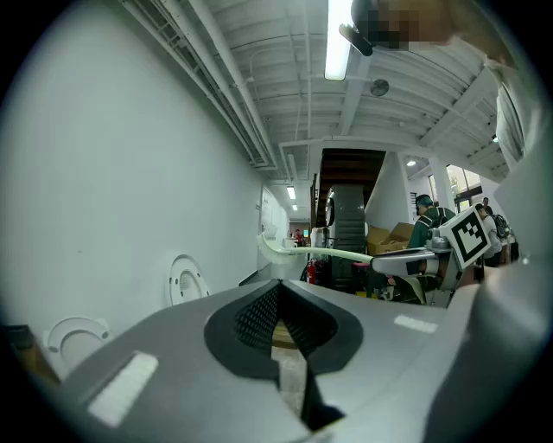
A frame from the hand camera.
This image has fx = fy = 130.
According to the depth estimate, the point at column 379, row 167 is 7ft from the camera.
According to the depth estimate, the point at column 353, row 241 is 5ft from the camera.
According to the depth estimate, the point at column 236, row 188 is 6ft from the camera.
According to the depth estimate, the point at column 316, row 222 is 11ft from the camera.
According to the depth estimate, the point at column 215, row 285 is 4ft from the camera.
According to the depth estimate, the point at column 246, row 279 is 7ft from the camera.
